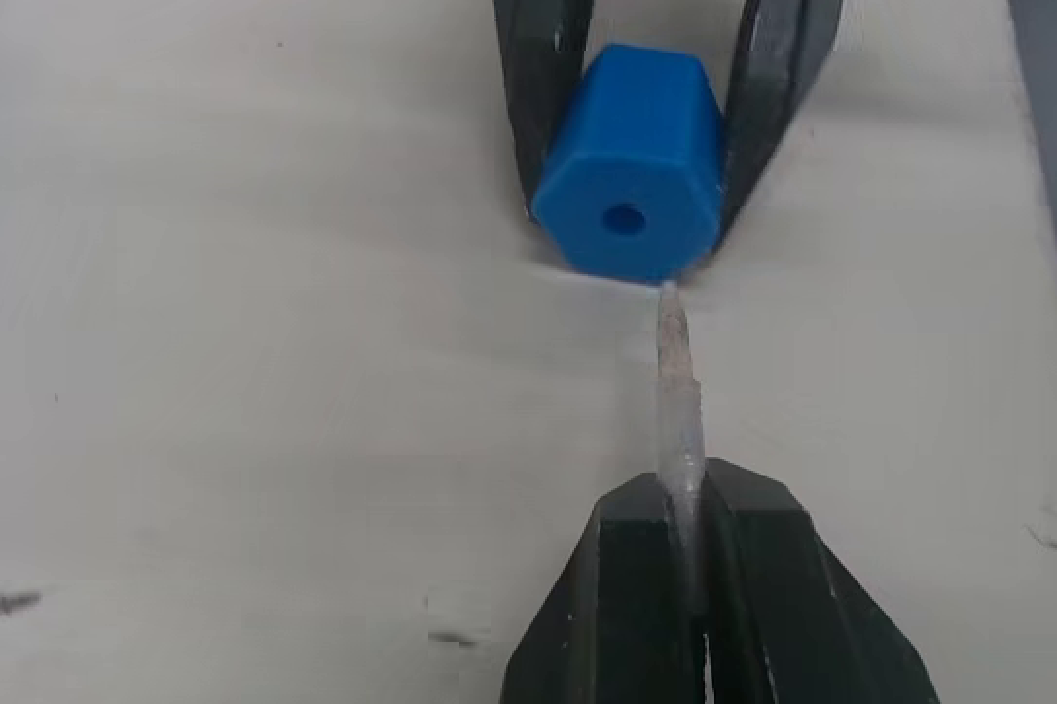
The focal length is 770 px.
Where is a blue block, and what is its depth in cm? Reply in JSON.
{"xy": [625, 199], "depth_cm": 11.9}
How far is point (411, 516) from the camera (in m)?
0.110
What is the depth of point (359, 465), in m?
0.113
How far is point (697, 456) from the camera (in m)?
0.092
